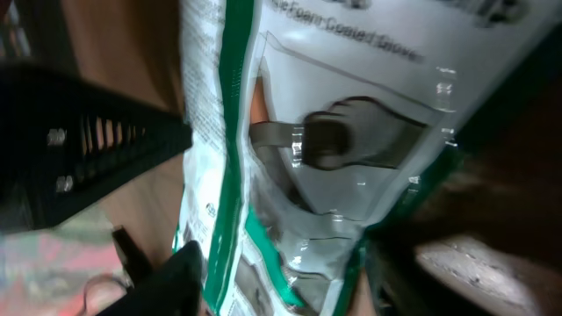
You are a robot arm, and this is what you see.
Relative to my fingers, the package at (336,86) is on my right.
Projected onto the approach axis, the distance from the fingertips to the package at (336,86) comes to 1.5 centimeters.
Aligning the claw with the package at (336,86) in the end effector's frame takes 1.8 centimeters right and 5.5 centimeters up.
